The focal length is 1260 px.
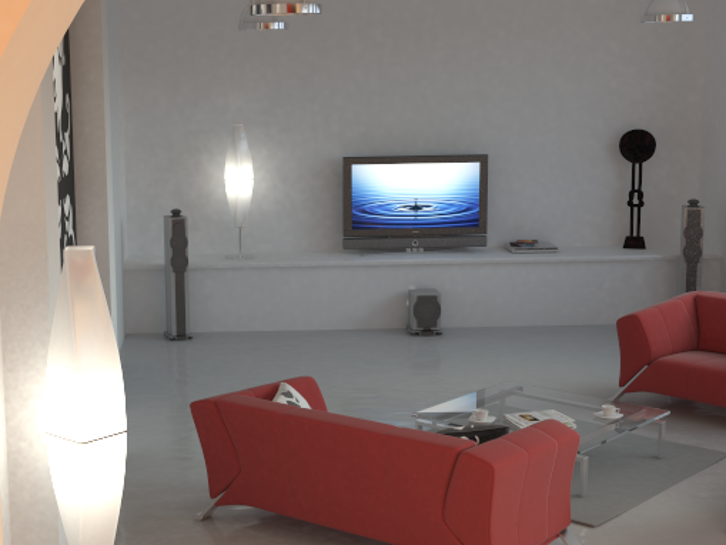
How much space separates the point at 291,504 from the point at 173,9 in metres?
6.57

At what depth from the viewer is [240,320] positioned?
11686mm

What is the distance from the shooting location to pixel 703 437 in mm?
8555

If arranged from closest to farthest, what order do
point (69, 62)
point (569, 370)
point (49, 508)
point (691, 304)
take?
1. point (49, 508)
2. point (69, 62)
3. point (691, 304)
4. point (569, 370)

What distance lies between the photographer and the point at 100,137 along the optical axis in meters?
7.64

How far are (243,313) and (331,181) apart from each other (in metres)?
1.56

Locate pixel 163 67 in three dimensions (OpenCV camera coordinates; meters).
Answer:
(-1.88, -1.94, 11.81)

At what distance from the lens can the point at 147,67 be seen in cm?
1180

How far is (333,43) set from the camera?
1197cm

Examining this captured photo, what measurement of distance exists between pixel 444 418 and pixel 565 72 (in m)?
5.41

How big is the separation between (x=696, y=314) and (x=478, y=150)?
3.39m

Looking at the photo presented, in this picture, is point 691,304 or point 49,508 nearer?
point 49,508

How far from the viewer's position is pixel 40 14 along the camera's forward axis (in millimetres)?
1675

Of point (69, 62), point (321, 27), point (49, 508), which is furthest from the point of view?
point (321, 27)

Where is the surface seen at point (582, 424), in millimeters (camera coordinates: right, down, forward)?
(1298, 907, 7762)

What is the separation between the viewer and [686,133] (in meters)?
12.5

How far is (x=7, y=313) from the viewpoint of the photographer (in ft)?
16.3

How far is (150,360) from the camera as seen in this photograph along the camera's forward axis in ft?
34.6

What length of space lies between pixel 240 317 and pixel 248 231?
94 centimetres

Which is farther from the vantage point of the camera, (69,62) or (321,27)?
(321,27)

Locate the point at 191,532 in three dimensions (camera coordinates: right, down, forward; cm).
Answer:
(-91, 139, 668)

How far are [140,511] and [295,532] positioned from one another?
3.03 feet

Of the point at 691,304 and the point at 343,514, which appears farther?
the point at 691,304
